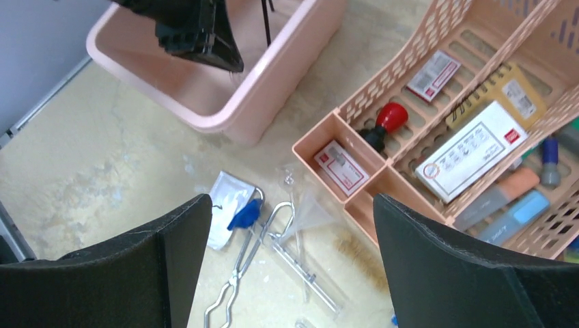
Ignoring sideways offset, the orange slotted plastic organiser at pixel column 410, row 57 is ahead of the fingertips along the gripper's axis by 25.5 centimetres.
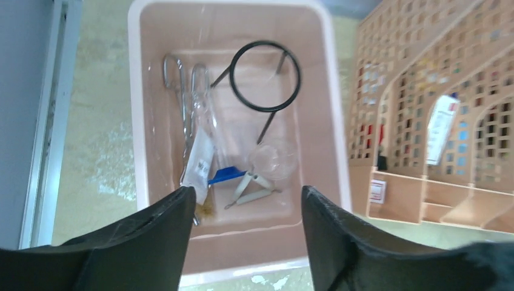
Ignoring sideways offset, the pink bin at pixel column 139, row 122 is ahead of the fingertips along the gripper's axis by 10.2 centimetres.
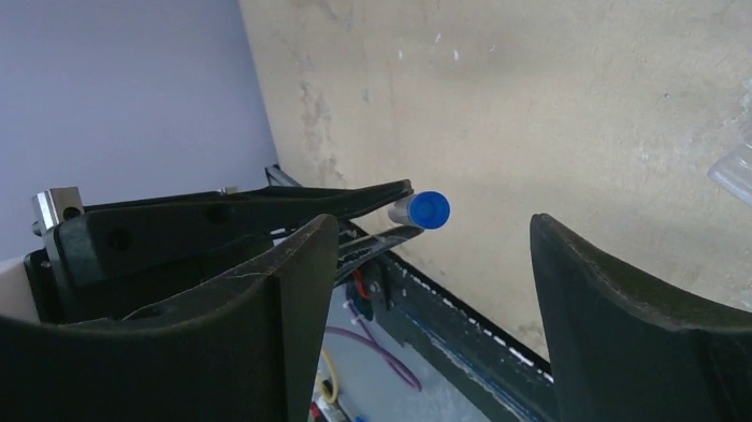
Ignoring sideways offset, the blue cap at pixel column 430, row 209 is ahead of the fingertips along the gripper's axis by 0.8 centimetres.
